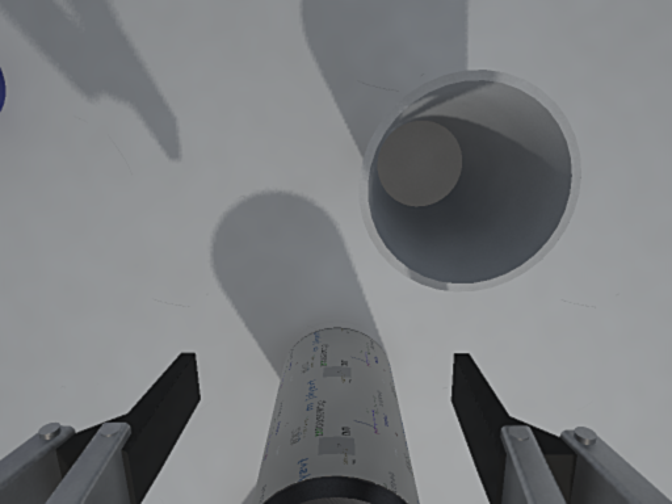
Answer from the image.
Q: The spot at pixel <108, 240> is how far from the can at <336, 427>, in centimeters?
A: Roughly 16.7 centimeters
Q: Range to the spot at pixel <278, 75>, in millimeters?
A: Roughly 222 millimeters
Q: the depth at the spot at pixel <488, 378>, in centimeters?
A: Roughly 27.0 centimeters
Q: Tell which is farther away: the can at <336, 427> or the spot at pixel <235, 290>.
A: The spot at pixel <235, 290>
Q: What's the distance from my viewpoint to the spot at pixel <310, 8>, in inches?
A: Roughly 8.4 inches
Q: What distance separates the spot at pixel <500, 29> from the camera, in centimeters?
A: Roughly 21.6 centimeters
